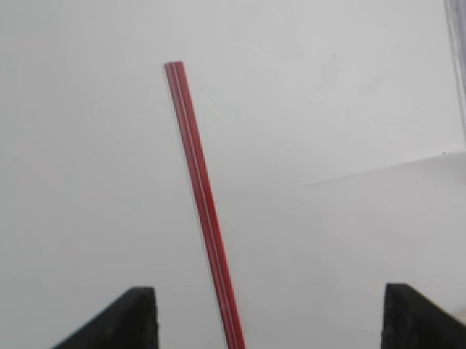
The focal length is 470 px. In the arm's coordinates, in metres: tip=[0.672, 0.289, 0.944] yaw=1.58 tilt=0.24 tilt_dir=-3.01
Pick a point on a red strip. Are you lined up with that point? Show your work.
Red strip: at (174, 70)
Spot straight below the gripper: (273, 219)
Offset right in the picture ≈ -0.057 m
Offset up in the picture ≈ 0.088 m
Picture right, in the arm's axes = (cos(yaw), sin(yaw)) = (cos(1.58), sin(1.58)) = (-0.009, 1.000)
Picture up, in the arm's axes = (-sin(yaw), cos(yaw)) = (-1.000, -0.009)
Move = offset right × picture right + offset up × picture up = -0.057 × (-0.009, 1.000) + 0.088 × (-1.000, -0.009) = (-0.087, -0.058) m
Goal = tip + move = (0.672, 0.289) + (-0.087, -0.058) = (0.585, 0.231) m
Length of the move = √((-0.087)² + (-0.058)²) = 0.105 m
Lined up (within 0.02 m)? 0.105 ≥ 0.02, so no
